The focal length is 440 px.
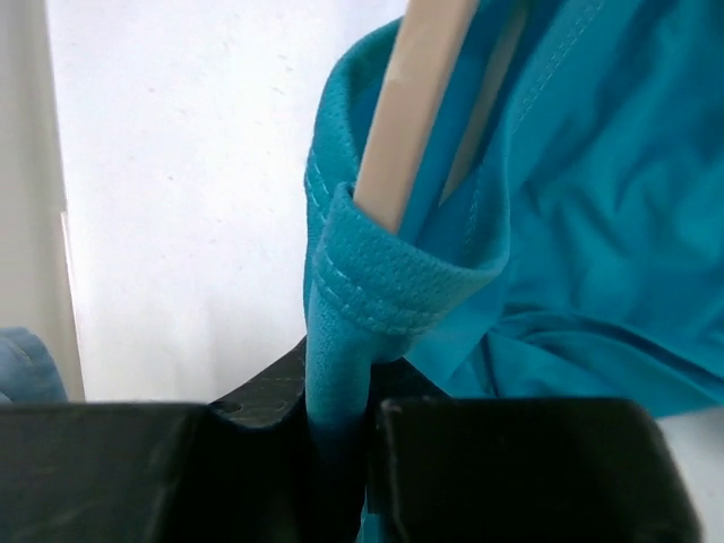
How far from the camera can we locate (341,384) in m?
0.076

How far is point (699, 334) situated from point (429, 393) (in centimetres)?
22.4

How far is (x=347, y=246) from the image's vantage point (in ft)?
0.224

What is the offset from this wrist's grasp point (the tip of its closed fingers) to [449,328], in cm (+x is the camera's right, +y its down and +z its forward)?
(5.5, 1.3, 10.8)

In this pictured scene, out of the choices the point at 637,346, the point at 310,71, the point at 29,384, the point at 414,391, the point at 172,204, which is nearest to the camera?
the point at 414,391

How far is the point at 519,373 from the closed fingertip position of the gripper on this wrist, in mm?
158

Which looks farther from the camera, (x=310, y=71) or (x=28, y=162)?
(x=28, y=162)

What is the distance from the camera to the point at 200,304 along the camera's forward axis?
418mm

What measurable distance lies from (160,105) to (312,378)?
428 millimetres

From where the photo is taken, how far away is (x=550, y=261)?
0.258 metres

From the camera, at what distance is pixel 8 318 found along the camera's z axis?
0.471 meters

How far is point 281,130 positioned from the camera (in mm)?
365

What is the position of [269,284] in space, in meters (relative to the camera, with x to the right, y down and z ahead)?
(-0.082, 0.006, 0.383)

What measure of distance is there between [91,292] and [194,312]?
6.02 inches

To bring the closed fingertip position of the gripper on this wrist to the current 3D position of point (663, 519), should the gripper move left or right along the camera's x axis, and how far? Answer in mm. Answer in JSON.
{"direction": "right", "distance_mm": 25}

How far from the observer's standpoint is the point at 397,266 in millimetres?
68

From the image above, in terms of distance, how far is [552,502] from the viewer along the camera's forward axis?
0.029 metres

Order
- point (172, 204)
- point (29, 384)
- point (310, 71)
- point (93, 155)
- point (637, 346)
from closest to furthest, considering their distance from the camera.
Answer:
point (29, 384) < point (637, 346) < point (310, 71) < point (172, 204) < point (93, 155)

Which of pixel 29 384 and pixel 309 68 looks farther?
pixel 309 68

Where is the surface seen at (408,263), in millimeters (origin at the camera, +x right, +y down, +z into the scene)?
(7, -2, 68)

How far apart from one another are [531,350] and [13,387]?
10.47 inches

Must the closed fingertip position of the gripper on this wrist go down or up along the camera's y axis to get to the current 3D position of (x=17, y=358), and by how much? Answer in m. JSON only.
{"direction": "down", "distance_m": 0.023}

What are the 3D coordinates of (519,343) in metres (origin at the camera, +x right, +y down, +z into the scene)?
(0.093, 0.039, 0.265)

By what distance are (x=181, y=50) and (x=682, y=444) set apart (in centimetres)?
49.5

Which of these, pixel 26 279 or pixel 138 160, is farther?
pixel 26 279

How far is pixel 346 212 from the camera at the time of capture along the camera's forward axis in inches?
2.65

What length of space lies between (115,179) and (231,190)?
0.500 feet
